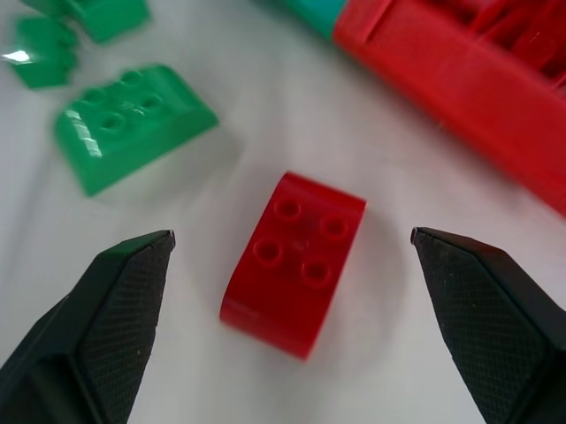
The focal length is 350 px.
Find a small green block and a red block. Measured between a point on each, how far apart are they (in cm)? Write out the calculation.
Small green block: at (42, 57), depth ≈ 15.0 cm
Red block: at (480, 62), depth ≈ 12.5 cm
Gap across the image ≈ 17.6 cm
Depth gap = 15.0 − 12.5 = 2.5 cm
Straight-line distance = √(gap across the image² + depth gap²) = √(17.6² + 2.5²) = 17.8 cm
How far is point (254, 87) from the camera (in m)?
0.166
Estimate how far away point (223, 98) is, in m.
0.164
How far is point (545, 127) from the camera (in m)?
0.119
